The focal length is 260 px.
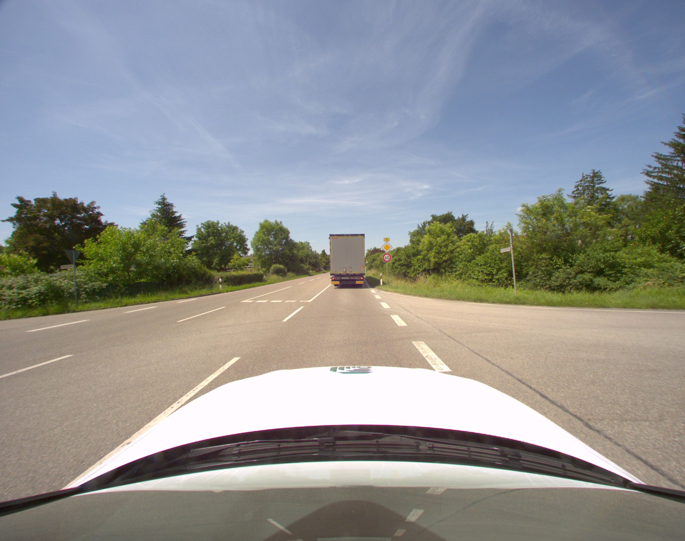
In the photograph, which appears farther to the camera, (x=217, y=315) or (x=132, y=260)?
(x=132, y=260)

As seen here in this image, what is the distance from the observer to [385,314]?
27.3 feet

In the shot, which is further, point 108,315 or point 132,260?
point 132,260

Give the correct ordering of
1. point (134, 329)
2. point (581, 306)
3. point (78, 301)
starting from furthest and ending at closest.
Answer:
1. point (78, 301)
2. point (581, 306)
3. point (134, 329)

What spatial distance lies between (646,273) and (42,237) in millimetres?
52758

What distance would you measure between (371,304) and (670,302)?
9.57 metres

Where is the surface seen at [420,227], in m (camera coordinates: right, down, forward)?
(16.61, -9.29, 58.10)

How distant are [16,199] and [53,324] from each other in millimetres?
40428

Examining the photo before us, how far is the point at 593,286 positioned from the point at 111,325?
18777 mm

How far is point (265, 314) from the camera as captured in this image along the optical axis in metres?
8.71

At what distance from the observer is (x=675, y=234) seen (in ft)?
44.8

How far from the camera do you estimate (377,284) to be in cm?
2002

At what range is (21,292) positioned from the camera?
12.1 m

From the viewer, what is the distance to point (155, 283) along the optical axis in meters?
16.9

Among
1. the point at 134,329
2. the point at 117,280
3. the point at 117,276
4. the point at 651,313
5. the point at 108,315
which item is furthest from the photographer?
the point at 117,276

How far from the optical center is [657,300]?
329 inches

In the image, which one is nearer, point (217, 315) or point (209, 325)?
point (209, 325)

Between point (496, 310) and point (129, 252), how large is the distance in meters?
18.8

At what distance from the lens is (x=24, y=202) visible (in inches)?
1241

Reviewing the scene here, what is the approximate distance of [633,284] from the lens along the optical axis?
405 inches

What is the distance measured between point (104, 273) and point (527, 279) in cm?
2434

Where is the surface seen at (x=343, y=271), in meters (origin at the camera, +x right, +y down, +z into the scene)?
(-0.25, 0.20, 18.27)

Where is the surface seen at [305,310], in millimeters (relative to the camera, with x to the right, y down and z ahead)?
(-1511, 1478, 9166)
